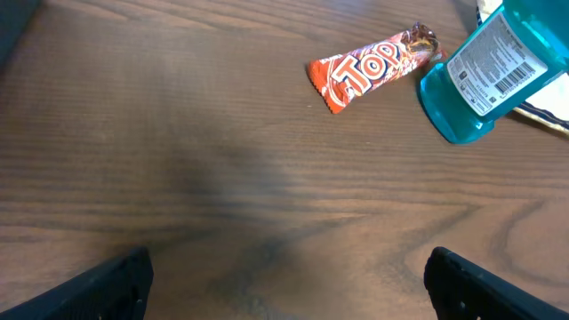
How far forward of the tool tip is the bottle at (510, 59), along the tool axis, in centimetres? Estimated 14.8 cm.
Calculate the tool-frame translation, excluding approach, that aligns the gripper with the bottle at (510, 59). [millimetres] Shift 163 mm right and 47 mm up.
